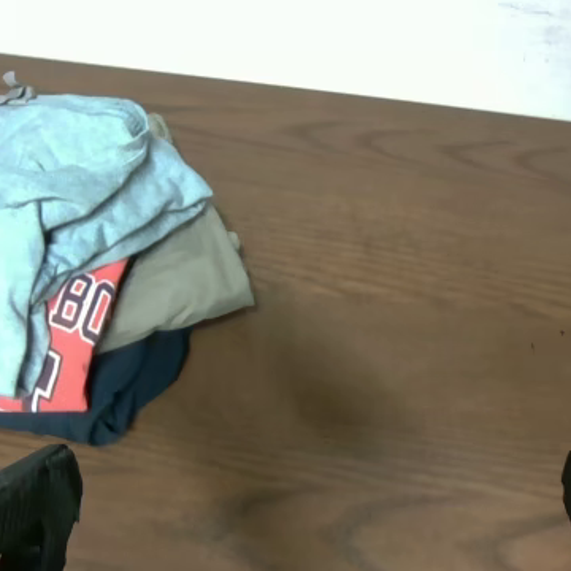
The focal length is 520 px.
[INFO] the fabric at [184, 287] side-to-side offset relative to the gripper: 111 millimeters to the left
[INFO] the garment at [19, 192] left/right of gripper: Left
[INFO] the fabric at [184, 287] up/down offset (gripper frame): 109 millimeters down
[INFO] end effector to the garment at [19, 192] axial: 243 millimeters
